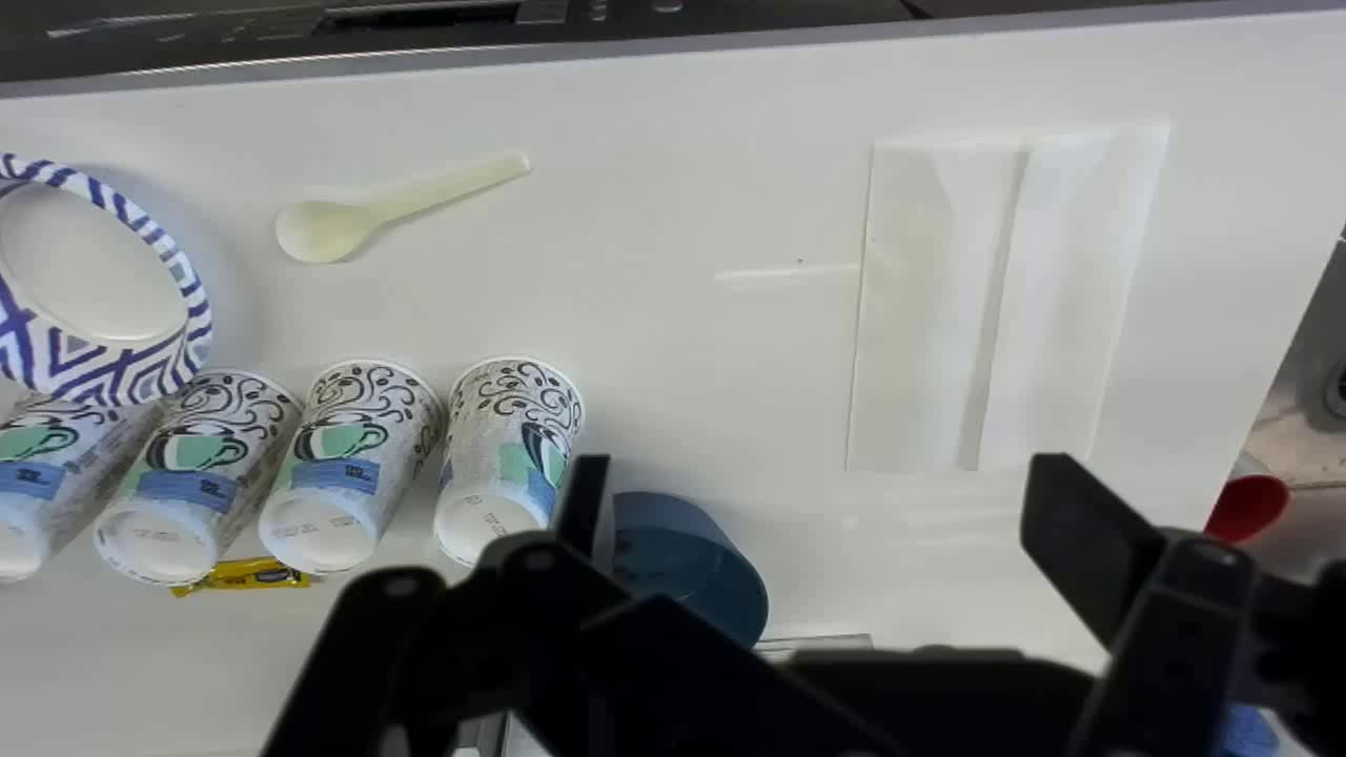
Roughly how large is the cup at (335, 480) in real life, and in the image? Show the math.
Physical size ≈ 13.5 cm
Endpoints: (286, 563), (402, 367)
Apparent size = √((402 − 286)² + (563 − 367)²) = 228 px
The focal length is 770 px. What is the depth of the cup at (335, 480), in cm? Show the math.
Depth = focal length × physical size / apparent size = 770 × 13.5 / 228 = 45.6 cm
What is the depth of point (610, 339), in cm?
49.1
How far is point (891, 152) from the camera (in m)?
0.427
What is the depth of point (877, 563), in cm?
62.4
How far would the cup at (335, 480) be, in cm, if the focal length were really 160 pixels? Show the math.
Depth = focal length × physical size / apparent size = 160 × 13.5 / 228 = 9.5 cm
